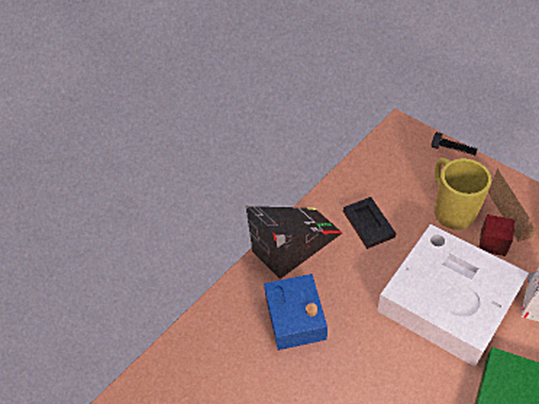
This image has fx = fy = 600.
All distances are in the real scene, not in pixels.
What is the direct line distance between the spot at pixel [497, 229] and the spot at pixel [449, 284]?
5 in.
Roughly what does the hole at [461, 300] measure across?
2 in.
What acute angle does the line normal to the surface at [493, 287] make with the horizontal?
90 deg.
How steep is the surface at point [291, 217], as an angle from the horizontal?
41 deg.
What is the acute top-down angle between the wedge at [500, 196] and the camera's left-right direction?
75 deg.
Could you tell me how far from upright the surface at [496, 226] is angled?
90 deg.
